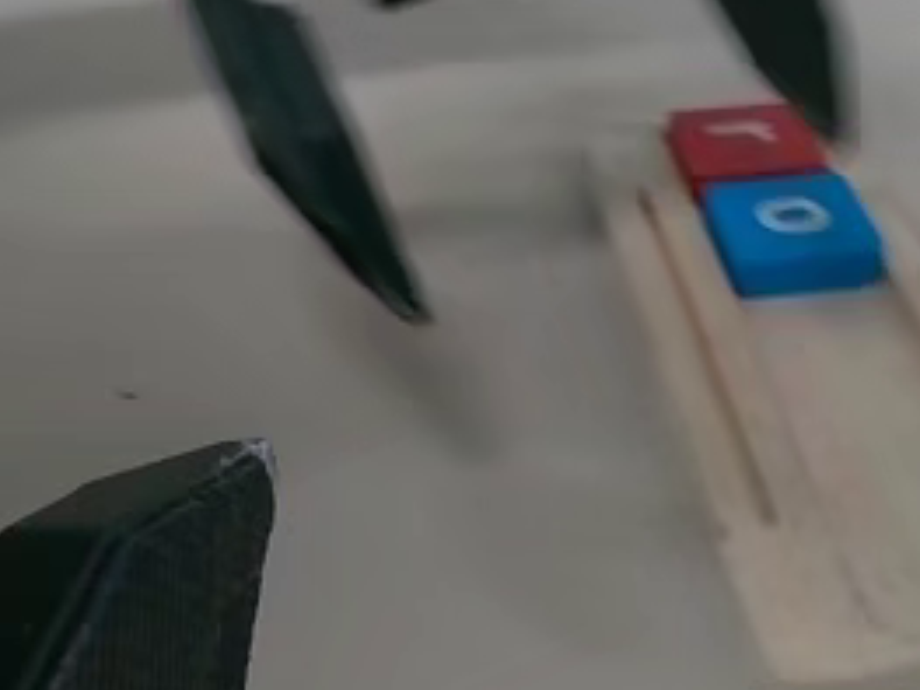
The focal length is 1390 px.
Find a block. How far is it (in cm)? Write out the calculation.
Position in the image: (795, 236)
Edge pixels: (715, 242), (875, 227)
Apparent span = √((875 - 715)² + (242 - 227)²) = 161 px
Physical span ≈ 3.3 cm
Distance = focal length · physical span / apparent span = 1390 · 3.3 / 161 = 28.5 cm
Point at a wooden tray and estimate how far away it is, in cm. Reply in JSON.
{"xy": [911, 551], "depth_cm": 21.1}
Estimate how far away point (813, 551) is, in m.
0.211
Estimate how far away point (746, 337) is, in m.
0.253
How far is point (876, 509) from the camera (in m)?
0.218
